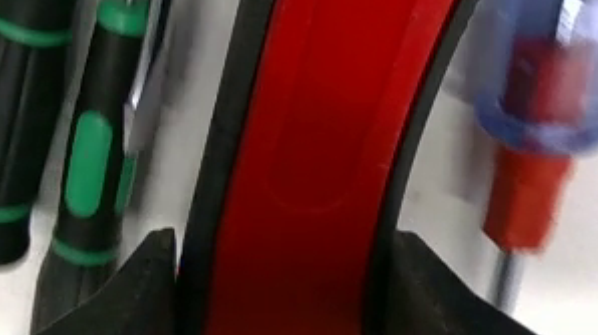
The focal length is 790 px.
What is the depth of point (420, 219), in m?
0.162
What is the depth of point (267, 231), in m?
0.126
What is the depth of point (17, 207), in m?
0.139
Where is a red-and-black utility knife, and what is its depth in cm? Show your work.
Position in the image: (352, 87)
Opposite edges: (233, 28), (440, 79)
Size in pixels = sqrt((440 - 233)^2 + (79 - 28)^2) = 213 px
Physical size ≈ 3.1 cm
Depth = focal length * physical size / size in pixels = 790 * 3.1 / 213 = 11.5 cm
